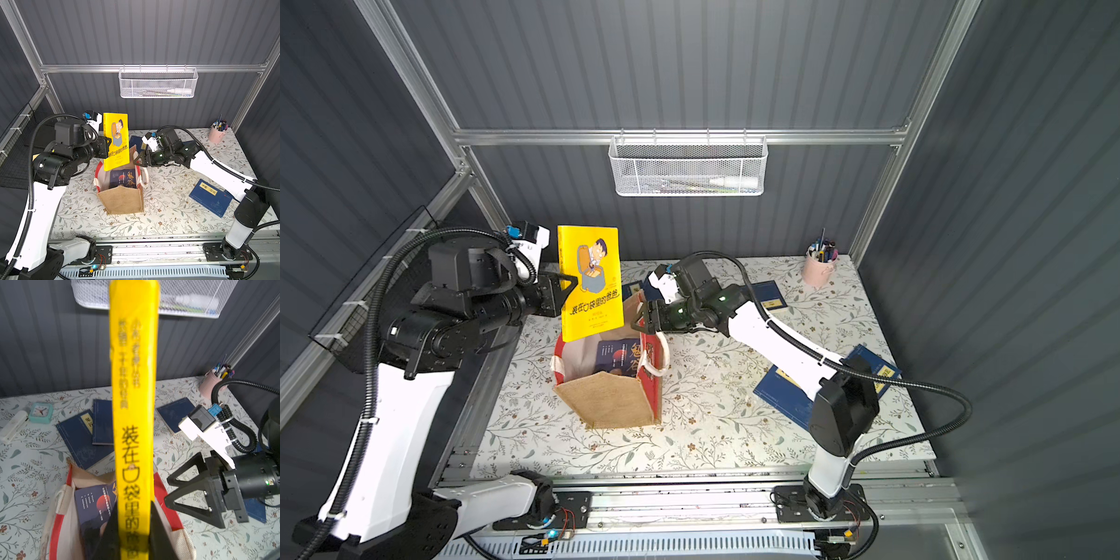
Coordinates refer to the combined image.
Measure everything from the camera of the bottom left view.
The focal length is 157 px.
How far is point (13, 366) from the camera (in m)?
0.501
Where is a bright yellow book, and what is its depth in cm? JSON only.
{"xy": [134, 389], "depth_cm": 5.3}
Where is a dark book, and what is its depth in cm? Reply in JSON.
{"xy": [96, 502], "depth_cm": 39.5}
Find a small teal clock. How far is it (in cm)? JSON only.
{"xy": [41, 412], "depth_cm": 53.6}
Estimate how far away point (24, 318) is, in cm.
41.2
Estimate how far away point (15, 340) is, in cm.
44.7
